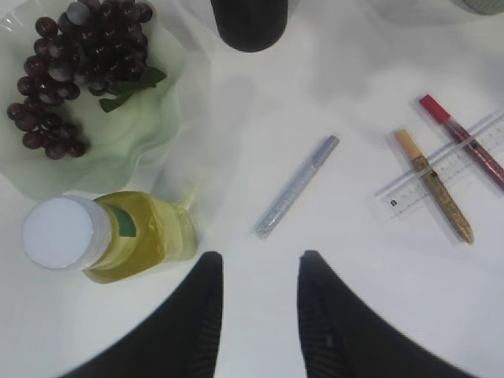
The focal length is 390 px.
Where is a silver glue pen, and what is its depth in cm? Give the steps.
Pixel: (295, 187)
Edge pixels: (257, 236), (334, 136)
Span in pixels = sqrt((334 - 257)**2 + (236 - 136)**2) = 126 px
Physical span ~ 13.0 cm
Distance from the camera = focal length * physical span / span in pixels = 390 * 13.0 / 126 = 40.2 cm
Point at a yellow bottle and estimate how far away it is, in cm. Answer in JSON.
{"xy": [118, 232], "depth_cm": 22.5}
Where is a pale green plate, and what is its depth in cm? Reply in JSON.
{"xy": [150, 118], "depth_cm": 41.8}
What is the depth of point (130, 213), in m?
0.26
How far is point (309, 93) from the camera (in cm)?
42.1
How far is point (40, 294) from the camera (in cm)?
39.8
